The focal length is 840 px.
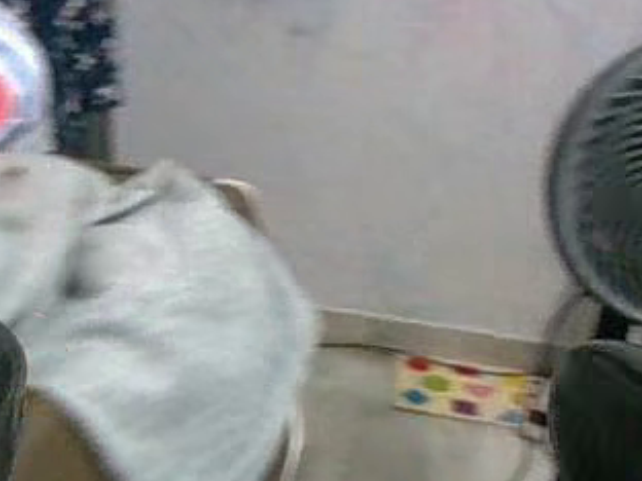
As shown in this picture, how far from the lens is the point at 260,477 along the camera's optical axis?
38.5 centimetres

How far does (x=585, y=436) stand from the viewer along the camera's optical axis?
9.9 centimetres

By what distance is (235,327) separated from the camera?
38.3 cm

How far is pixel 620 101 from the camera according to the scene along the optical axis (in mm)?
713

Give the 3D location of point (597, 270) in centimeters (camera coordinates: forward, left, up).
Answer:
(74.6, -23.6, -2.7)

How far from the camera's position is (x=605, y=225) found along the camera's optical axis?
2.443 ft

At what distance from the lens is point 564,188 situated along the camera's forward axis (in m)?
0.729

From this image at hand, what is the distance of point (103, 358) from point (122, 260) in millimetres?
53

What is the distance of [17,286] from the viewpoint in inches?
11.09

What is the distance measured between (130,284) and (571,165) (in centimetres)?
48.1

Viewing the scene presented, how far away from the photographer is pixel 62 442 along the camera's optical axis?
0.930ft

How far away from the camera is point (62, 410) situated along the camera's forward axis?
0.289 m

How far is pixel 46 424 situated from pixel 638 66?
23.01 inches

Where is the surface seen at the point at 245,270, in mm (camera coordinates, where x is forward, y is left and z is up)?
(411, 38, -15)

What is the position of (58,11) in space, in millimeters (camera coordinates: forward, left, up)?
(1087, 342, 297)
